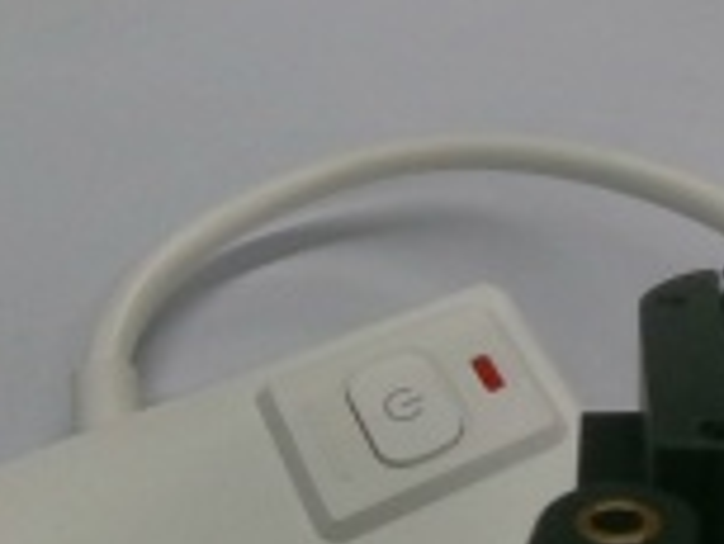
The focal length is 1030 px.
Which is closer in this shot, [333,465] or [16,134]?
[333,465]

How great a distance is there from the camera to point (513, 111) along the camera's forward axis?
23.5 cm

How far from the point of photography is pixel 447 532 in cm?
14.3

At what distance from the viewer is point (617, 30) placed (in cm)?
25.2

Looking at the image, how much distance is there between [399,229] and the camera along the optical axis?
214 millimetres

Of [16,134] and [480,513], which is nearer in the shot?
[480,513]

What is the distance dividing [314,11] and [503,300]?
119mm

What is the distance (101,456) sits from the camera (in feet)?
0.513

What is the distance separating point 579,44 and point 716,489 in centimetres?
19.2

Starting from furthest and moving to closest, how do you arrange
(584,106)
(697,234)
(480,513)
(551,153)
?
(584,106) → (697,234) → (551,153) → (480,513)

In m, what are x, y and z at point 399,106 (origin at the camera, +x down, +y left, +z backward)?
(-0.037, -0.009, -0.238)

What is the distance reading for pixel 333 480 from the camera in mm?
147

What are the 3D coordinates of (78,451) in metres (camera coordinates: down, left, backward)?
(0.025, 0.038, -0.157)

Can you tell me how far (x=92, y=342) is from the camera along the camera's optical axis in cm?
18.6

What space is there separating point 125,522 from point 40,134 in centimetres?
11.3

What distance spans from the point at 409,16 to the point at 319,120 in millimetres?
42

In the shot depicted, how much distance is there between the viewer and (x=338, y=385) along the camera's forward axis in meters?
0.158

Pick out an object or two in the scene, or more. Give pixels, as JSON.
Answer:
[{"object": "cord", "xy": [513, 153]}]
